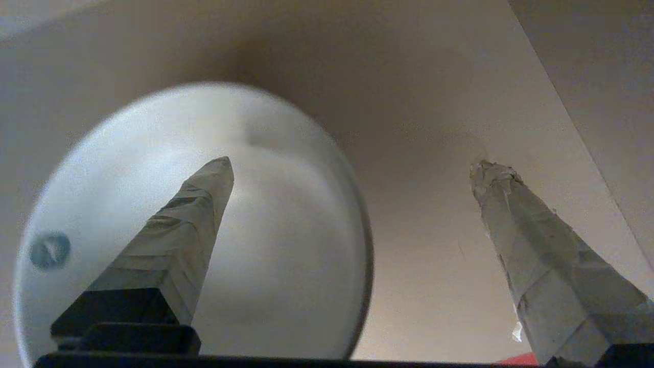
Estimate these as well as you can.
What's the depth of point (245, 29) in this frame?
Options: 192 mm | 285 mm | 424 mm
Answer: 192 mm
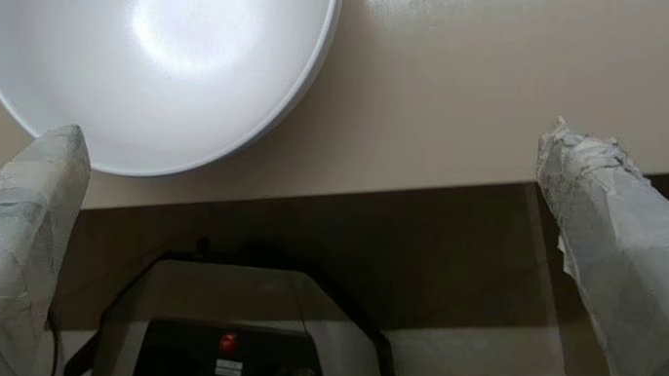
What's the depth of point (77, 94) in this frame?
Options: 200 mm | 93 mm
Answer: 200 mm
